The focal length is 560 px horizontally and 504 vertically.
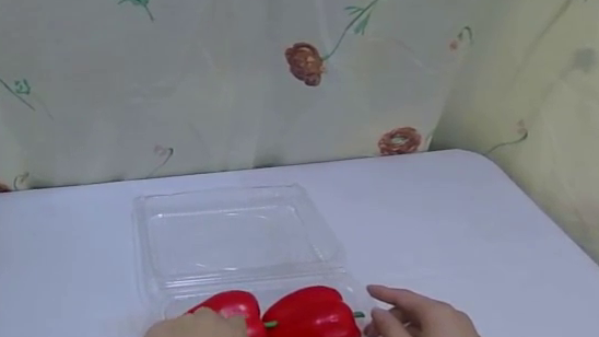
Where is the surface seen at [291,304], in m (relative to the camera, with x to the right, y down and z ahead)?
(-0.011, 0.148, 0.598)

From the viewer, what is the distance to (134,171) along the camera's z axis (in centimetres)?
75.4

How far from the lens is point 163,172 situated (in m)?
0.77

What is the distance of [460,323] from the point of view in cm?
55.0

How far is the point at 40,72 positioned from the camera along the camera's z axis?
0.59 meters

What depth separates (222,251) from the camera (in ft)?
2.26

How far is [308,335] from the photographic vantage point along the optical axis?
57.8cm

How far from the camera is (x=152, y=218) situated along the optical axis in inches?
27.28

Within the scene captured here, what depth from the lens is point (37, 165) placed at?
2.297 feet

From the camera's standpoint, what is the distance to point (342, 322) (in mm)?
580
